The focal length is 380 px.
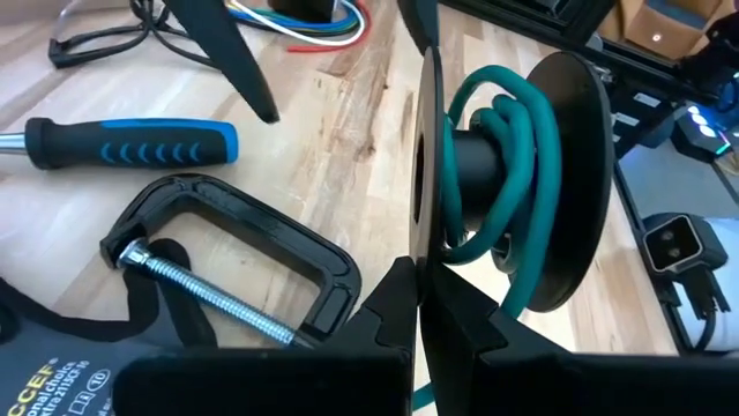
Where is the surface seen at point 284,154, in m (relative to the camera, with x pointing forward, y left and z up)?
(0.307, 0.073, 0.047)

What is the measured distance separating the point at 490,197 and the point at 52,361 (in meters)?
0.196

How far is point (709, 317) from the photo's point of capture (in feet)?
0.973

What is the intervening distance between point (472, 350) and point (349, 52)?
0.435 m

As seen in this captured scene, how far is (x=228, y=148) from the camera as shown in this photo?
0.262m

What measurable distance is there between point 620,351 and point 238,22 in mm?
475

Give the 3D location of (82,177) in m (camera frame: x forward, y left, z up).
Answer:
(0.243, 0.191, 0.022)

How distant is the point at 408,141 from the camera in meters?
0.366

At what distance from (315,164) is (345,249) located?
0.083m

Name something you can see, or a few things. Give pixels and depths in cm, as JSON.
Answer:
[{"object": "black fabric", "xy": [52, 376], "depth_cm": 15.9}]

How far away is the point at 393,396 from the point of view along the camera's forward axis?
0.115 ft

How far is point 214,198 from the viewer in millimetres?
246

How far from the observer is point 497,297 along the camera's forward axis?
0.279m

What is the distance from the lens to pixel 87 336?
0.563ft

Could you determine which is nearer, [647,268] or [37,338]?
[37,338]

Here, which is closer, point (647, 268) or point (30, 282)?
point (30, 282)

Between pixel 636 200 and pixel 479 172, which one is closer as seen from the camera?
pixel 479 172

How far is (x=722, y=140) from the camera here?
7.168 feet
